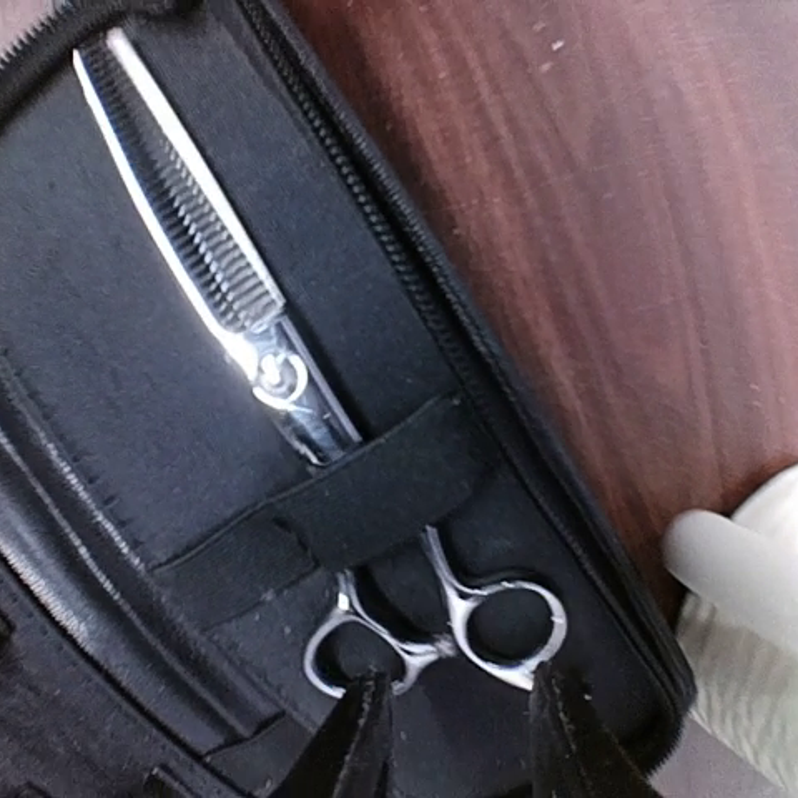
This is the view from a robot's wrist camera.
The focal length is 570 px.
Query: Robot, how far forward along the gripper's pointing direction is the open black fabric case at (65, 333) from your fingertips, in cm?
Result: 3.0 centimeters
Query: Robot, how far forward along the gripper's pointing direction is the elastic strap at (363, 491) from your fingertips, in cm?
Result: 2.8 centimeters
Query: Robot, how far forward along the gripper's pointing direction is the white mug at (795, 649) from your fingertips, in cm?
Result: 1.1 centimeters
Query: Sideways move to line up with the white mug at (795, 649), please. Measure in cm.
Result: right 7.8 centimeters
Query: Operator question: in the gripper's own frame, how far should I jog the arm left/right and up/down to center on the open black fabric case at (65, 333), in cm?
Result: left 8.0 centimeters, then up 6.0 centimeters
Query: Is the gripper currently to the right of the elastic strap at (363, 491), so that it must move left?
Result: yes
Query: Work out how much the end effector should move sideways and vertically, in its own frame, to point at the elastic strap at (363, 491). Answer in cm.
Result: left 1.9 centimeters, then up 2.7 centimeters
